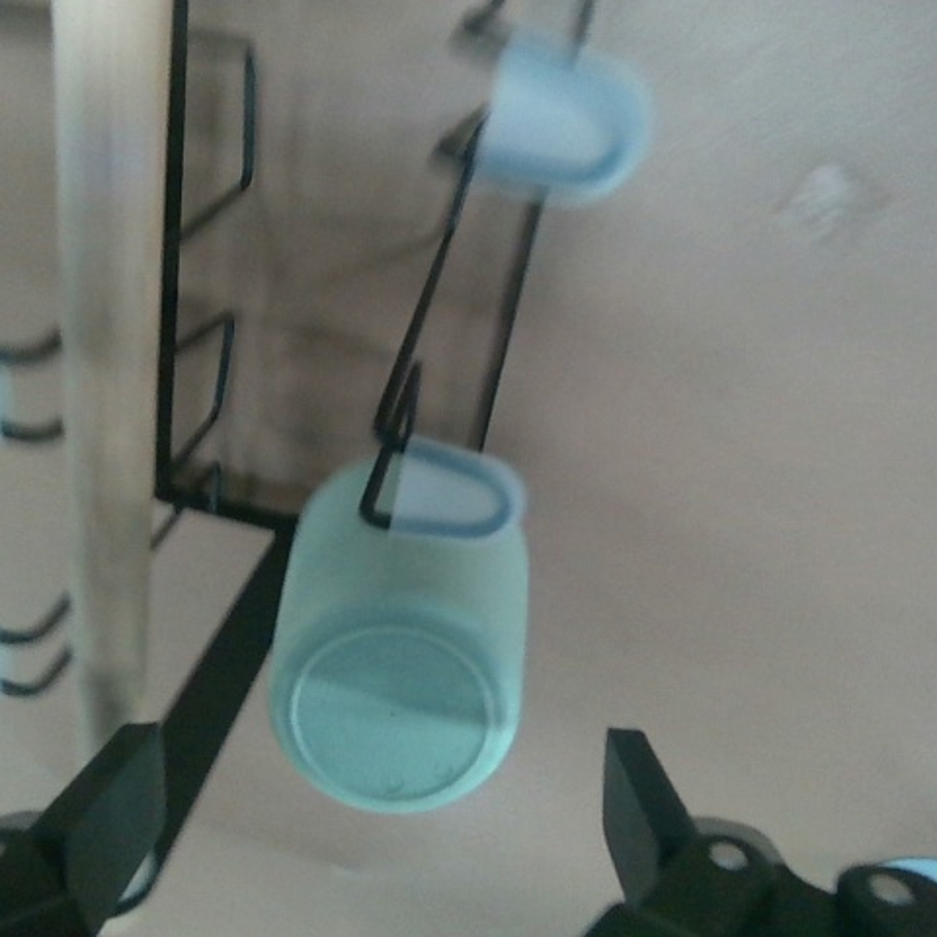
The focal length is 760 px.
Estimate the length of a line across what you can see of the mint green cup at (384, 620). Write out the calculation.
Real size ≈ 6.4 cm
Endpoints: (280, 613), (525, 630)
Size in pixels = √((525 − 280)² + (630 − 613)²) = 246 px
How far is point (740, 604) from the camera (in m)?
0.32
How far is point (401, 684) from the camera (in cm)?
18.1
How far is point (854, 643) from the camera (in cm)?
32.5
